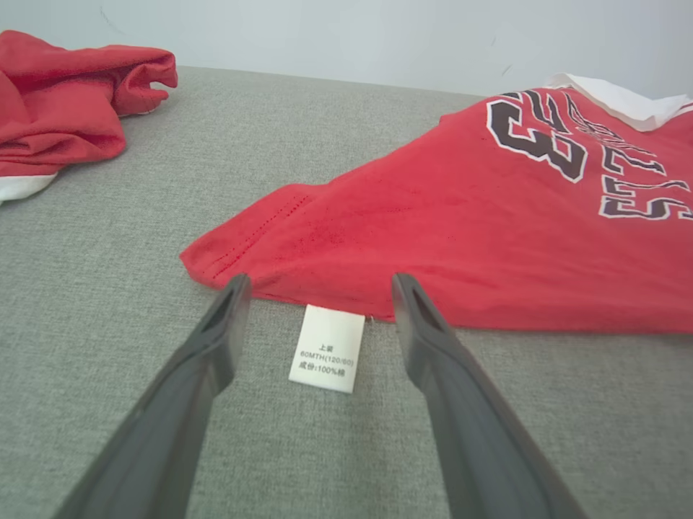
line length the white tag at <325, 362> to the garment at <1, 110>: 23 cm.
the white tag at <325, 362> or the garment at <1, 110> farther away: The garment.
